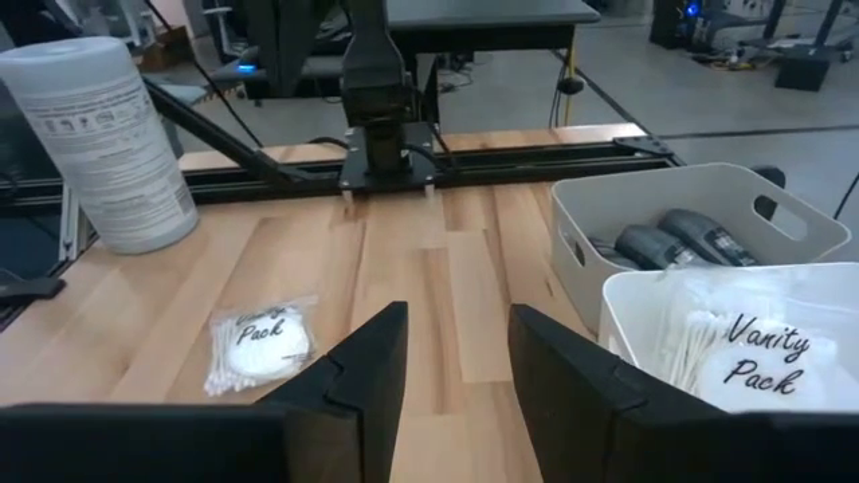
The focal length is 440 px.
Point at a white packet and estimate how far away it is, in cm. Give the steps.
Pixel: (263, 346)
Edge pixels: (211, 358), (310, 335)
Size in pixels = sqrt((310 - 211)**2 + (358 - 335)**2) = 102 px
True size ~ 8.1 cm
Distance from the camera = focal length * true size / size in pixels = 440 * 8.1 / 102 = 34.9 cm
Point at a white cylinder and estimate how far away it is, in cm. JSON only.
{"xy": [73, 81], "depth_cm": 39.3}
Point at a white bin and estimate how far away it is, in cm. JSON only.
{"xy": [600, 203], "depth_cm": 41.6}
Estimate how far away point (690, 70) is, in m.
3.87
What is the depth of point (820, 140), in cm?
260.5
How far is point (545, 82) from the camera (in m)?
3.70
